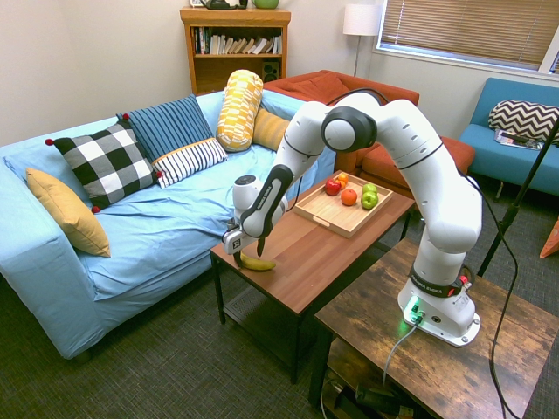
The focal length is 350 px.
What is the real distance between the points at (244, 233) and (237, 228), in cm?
3.6
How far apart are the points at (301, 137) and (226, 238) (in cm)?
44.6
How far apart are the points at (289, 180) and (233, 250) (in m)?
0.372
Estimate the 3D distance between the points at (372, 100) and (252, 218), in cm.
44.5
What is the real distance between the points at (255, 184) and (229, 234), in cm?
19.5
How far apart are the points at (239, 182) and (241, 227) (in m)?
0.159
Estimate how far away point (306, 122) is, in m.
0.852
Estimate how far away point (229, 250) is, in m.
1.149
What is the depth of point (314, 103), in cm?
85.6
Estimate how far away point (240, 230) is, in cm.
114.8
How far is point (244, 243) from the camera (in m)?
1.188
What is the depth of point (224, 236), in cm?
112.8
